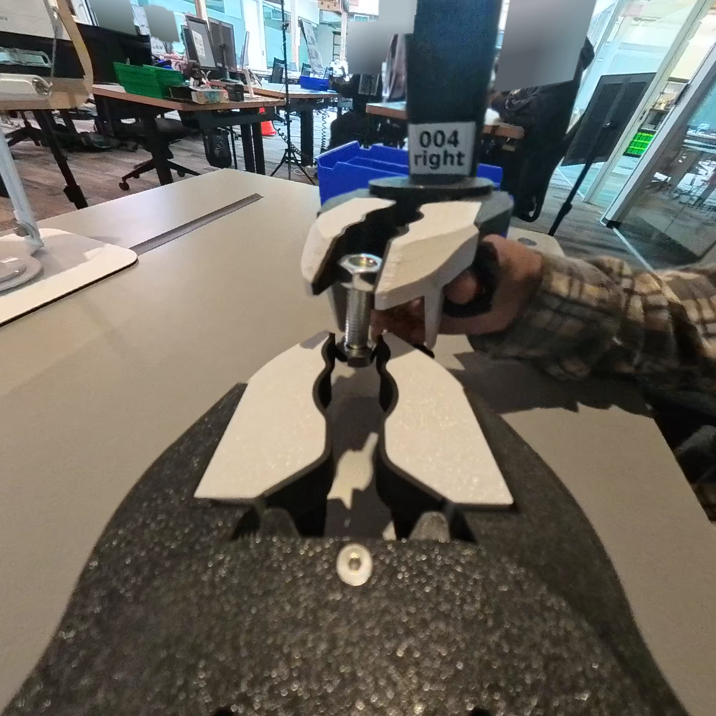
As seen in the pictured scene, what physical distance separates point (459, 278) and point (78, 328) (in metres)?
0.33

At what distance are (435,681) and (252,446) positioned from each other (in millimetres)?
54

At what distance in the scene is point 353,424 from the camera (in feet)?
0.75

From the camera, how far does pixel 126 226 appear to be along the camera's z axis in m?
0.43

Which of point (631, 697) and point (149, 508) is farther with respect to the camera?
point (149, 508)

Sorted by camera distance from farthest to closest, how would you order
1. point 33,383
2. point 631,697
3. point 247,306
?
point 247,306 > point 33,383 > point 631,697

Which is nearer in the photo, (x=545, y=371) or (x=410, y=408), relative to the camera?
(x=410, y=408)

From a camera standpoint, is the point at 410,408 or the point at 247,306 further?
the point at 247,306

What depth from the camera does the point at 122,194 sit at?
8.205ft

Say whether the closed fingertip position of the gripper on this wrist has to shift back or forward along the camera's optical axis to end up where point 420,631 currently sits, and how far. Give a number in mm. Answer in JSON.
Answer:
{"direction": "back", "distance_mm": 101}

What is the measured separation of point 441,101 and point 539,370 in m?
0.24

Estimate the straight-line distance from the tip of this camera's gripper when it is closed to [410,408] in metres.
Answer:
0.06

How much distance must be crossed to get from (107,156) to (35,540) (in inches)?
180.54

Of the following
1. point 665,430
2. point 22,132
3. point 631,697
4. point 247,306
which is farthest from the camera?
point 22,132

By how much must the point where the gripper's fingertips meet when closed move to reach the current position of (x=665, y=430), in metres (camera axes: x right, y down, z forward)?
(0.361, 0.095, 0.209)

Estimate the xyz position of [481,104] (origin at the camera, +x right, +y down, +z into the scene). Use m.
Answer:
(0.067, -0.137, 0.162)

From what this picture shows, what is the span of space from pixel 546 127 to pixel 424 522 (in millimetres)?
1971

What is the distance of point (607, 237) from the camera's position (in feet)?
10.13

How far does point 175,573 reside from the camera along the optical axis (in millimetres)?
48

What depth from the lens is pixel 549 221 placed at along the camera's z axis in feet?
10.02

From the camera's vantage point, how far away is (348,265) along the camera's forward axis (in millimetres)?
107

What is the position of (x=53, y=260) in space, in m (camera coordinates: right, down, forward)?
(-0.347, -0.111, 0.342)

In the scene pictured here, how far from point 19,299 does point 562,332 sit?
0.48m

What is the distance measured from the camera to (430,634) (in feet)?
0.14

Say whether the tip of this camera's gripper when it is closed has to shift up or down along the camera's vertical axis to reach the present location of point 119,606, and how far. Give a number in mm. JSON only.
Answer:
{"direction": "down", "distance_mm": 49}

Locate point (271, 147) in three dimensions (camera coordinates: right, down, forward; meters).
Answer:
(-1.250, -3.048, 4.349)

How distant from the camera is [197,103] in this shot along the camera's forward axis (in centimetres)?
178.8
